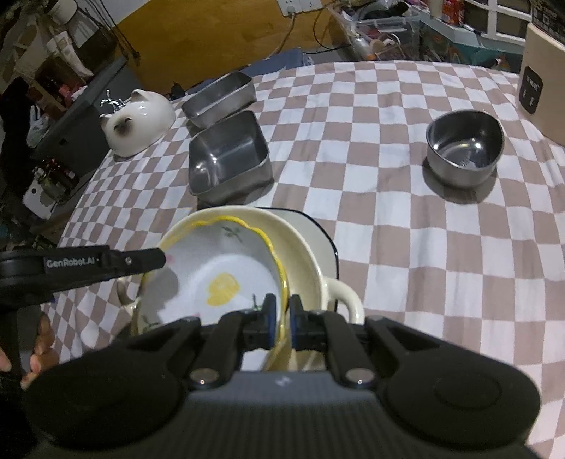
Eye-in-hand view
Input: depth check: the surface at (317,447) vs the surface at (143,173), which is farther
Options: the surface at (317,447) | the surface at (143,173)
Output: the surface at (143,173)
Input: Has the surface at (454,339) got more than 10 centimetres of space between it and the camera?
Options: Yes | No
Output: Yes
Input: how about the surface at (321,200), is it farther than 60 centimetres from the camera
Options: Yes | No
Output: No
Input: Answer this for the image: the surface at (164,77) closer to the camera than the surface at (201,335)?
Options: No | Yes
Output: No
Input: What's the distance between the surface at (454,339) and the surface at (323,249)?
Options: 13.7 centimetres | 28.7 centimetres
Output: 13.7 centimetres
